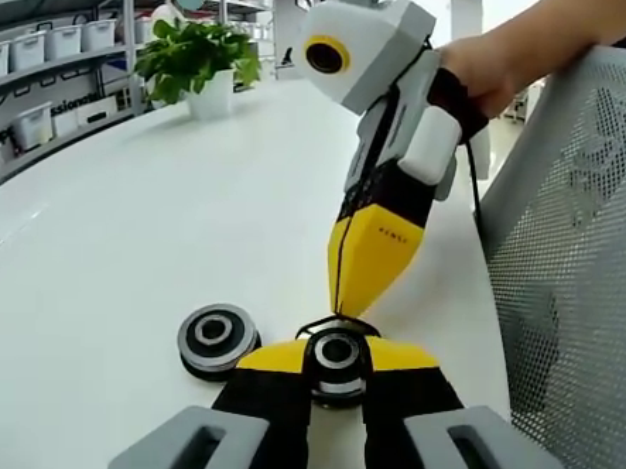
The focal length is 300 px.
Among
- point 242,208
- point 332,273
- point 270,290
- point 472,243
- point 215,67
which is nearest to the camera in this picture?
point 332,273

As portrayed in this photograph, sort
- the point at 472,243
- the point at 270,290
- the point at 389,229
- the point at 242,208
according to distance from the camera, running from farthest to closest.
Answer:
1. the point at 242,208
2. the point at 472,243
3. the point at 270,290
4. the point at 389,229

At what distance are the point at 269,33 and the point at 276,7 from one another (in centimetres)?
127.5

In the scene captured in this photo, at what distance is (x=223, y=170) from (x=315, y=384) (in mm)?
326

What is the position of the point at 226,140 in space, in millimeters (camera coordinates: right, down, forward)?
(-161, -167, 513)

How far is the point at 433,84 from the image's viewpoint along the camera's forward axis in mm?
120

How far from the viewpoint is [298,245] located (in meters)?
0.229

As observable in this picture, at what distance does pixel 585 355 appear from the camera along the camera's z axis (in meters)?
0.098

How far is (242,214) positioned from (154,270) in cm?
10.0

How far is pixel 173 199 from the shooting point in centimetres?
31.4

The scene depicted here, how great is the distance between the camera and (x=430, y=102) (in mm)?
119

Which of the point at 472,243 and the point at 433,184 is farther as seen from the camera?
the point at 472,243

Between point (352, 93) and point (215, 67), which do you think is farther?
point (215, 67)

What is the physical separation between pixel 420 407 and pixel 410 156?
0.302 feet

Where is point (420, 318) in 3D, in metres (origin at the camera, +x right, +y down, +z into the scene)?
(0.059, 0.049, 0.158)

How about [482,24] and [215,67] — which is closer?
[215,67]

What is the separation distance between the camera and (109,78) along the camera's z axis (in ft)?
6.734

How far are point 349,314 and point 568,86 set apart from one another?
0.244m

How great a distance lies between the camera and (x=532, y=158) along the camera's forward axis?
0.632 feet

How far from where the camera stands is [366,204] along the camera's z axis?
0.407 feet

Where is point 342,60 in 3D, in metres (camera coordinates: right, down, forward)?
(0.014, -0.096, 0.144)

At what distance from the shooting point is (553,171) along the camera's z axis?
6.57 inches

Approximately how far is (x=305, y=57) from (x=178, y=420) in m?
0.177
